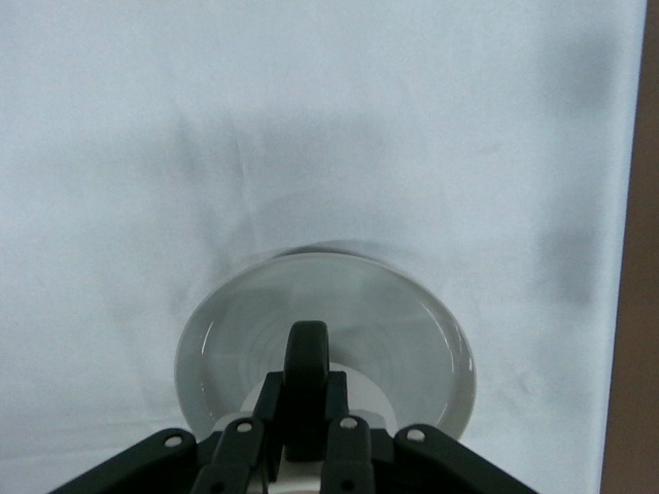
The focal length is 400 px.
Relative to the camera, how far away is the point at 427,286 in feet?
0.795

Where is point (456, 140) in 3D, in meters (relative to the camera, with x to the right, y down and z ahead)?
(0.067, -0.058, 0.213)

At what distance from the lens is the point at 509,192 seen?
221mm

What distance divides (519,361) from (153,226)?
245 mm

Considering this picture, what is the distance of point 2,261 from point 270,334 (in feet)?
0.587

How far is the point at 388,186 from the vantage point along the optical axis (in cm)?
22.4

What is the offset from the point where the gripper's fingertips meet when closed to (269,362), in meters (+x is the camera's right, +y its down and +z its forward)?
(-0.030, 0.014, 0.094)

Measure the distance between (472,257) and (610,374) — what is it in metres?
0.126

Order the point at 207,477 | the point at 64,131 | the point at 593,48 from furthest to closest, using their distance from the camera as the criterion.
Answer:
the point at 64,131
the point at 593,48
the point at 207,477

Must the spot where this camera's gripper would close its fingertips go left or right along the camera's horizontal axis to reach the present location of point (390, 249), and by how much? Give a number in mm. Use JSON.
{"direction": "right", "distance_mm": 45}

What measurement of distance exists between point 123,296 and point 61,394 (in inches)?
4.00

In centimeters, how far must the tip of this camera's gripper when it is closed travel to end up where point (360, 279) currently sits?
8.8

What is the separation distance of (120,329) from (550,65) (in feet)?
0.980

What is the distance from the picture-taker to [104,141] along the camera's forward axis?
0.735 ft

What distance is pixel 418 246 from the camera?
23.4 cm

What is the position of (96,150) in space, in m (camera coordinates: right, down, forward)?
(-0.135, -0.056, 0.226)

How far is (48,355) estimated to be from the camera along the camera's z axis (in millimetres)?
276

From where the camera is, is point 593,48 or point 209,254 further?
point 209,254

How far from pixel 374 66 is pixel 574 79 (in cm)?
10.1

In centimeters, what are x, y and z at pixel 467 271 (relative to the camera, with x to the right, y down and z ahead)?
(8.1, 1.3, 23.7)

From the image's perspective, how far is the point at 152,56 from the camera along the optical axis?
0.208 metres

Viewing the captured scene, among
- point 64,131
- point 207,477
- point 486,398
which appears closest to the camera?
point 207,477

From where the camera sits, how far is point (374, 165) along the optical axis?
220 mm

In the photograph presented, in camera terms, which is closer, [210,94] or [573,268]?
[210,94]

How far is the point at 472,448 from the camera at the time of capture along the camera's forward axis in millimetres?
281

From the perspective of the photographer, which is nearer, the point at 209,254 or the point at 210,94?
the point at 210,94

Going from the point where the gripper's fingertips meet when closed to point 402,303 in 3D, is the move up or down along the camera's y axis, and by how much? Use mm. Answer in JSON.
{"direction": "up", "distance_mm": 27}
